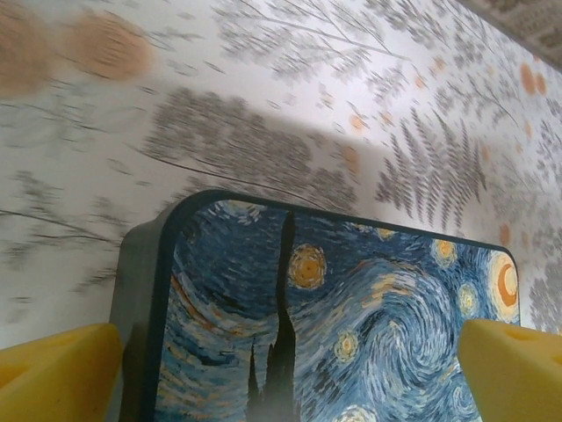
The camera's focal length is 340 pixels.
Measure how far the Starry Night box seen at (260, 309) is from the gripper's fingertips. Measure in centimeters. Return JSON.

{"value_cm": 1.5}

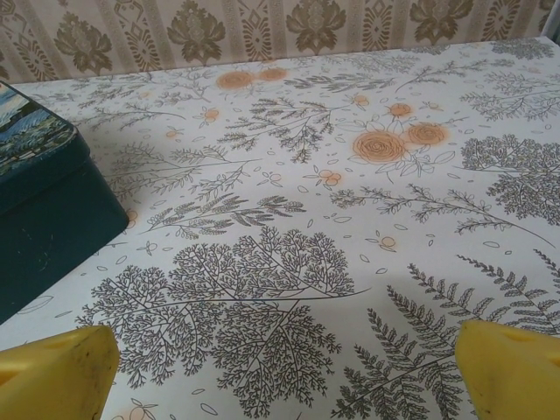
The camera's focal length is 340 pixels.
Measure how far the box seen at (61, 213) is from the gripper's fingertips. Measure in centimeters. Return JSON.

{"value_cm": 16.5}

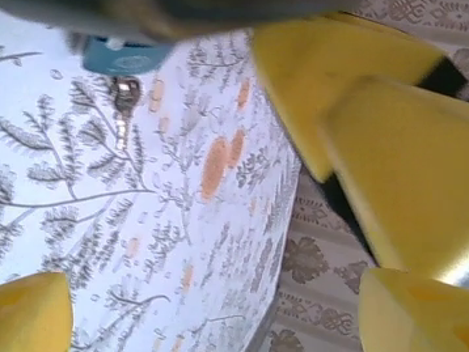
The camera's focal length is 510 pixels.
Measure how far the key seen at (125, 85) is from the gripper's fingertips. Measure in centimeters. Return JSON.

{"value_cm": 10.6}

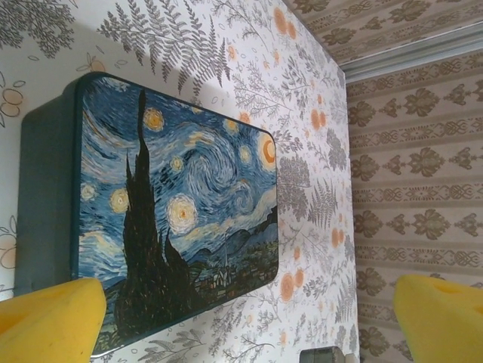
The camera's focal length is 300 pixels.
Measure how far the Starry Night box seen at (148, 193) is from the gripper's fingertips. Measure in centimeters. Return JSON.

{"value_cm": 8.3}

